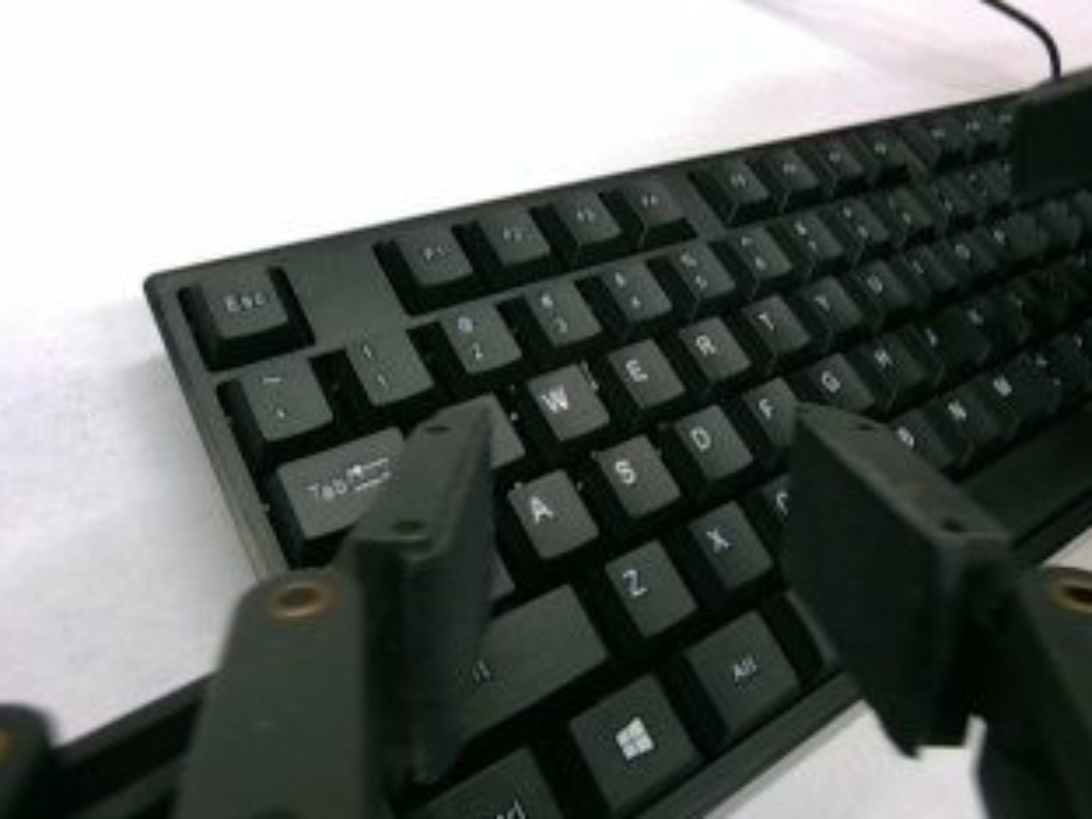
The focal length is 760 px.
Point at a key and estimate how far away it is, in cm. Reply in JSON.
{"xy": [733, 680], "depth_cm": 13.0}
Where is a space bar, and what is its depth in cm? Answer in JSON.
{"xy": [1030, 484], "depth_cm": 17.4}
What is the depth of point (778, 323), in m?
0.173
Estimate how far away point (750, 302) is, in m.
0.181
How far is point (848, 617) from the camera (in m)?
0.084
